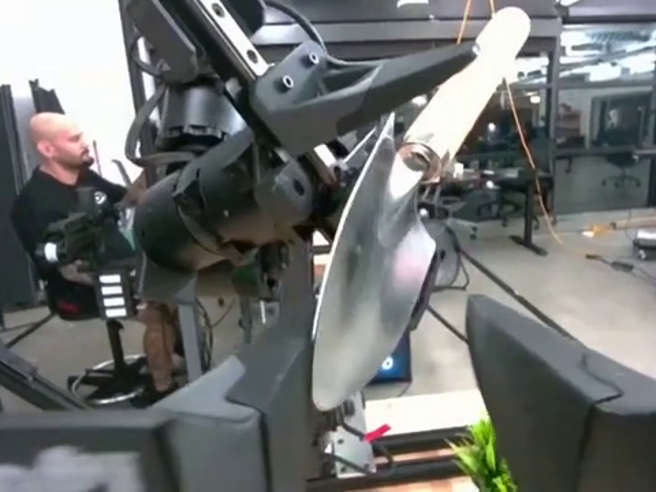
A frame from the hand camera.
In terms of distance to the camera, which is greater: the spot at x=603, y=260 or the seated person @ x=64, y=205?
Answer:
It's the spot at x=603, y=260.
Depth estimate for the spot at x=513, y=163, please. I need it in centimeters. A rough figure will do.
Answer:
Maybe 459cm.
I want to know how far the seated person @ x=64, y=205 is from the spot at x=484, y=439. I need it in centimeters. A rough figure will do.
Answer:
Around 160cm, point to point.
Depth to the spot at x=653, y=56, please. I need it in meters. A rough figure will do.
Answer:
It's about 4.33m away.
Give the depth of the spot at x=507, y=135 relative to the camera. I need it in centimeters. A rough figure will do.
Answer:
The depth is 452cm.
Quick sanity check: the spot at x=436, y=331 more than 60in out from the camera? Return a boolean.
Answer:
True
